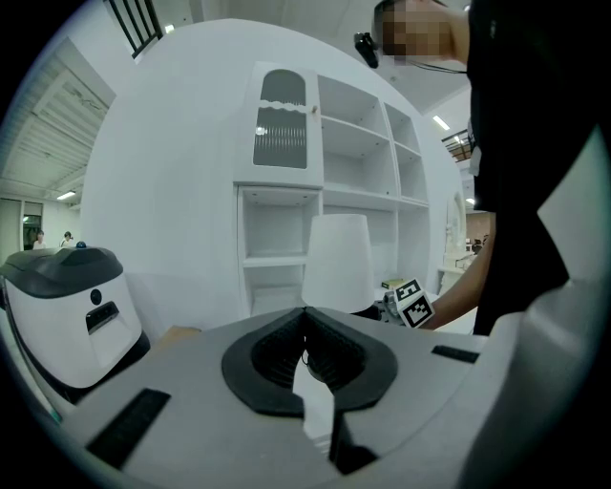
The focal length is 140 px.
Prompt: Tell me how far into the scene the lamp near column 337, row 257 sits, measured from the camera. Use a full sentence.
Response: The range from the camera to the lamp near column 337, row 257 is 25.3 centimeters.

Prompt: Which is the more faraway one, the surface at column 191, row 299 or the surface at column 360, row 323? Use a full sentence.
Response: Between the surface at column 191, row 299 and the surface at column 360, row 323, the more distant from the lens is the surface at column 191, row 299.

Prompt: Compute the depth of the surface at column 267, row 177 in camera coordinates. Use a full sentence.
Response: The picture puts the surface at column 267, row 177 at a depth of 41.4 centimeters.

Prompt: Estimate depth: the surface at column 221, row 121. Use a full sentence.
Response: From the viewpoint of this photo, the surface at column 221, row 121 is 42.0 centimeters away.

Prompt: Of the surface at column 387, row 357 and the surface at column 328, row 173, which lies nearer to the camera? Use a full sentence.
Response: Between the surface at column 328, row 173 and the surface at column 387, row 357, the nearer to the camera turns out to be the surface at column 387, row 357.

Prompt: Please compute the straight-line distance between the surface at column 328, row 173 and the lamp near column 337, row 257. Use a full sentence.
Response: The surface at column 328, row 173 and the lamp near column 337, row 257 sit about 63.1 centimeters from each other.

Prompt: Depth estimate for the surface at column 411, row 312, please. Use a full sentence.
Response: The estimated depth of the surface at column 411, row 312 from the camera is 21.8 centimeters.

